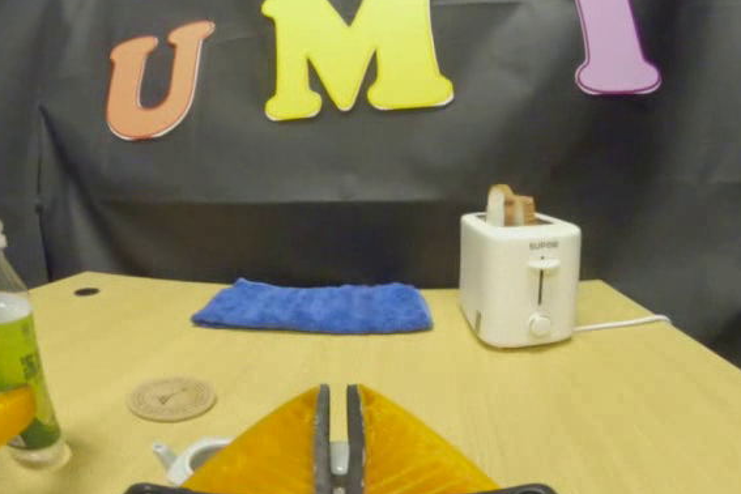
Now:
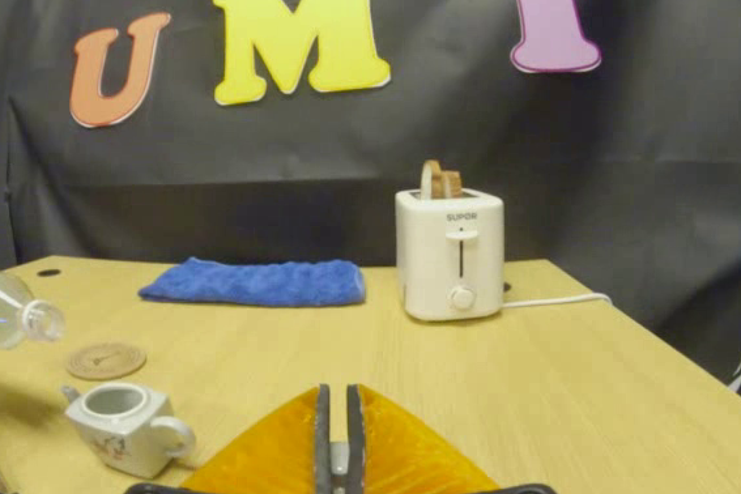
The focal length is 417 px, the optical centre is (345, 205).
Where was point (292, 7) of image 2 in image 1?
[347, 19]
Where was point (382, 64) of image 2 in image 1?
[444, 82]
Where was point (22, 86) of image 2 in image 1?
[54, 95]
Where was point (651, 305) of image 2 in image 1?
[704, 323]
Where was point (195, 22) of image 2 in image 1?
[241, 32]
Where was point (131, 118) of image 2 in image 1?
[174, 131]
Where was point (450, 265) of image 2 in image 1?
[529, 294]
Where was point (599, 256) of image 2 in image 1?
[654, 278]
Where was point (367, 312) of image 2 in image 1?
[437, 339]
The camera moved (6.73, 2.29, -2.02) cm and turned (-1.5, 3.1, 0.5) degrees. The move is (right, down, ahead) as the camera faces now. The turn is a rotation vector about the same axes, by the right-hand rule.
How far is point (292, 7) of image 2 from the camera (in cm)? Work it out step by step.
In image 1: (347, 19)
Lens distortion: too large to triangulate
Depth ≈ 75.5 cm
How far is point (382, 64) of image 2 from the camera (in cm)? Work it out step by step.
In image 1: (444, 82)
Lens distortion: too large to triangulate
Depth ≈ 70.6 cm
